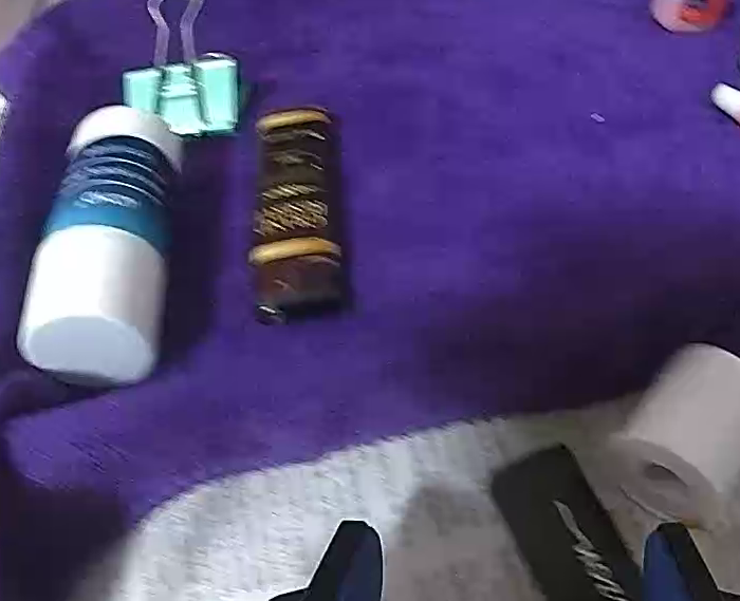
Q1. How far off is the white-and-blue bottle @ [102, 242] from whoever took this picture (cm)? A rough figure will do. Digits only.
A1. 15

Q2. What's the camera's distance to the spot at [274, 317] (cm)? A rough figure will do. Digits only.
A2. 17

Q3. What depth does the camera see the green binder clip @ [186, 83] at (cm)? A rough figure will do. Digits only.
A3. 21

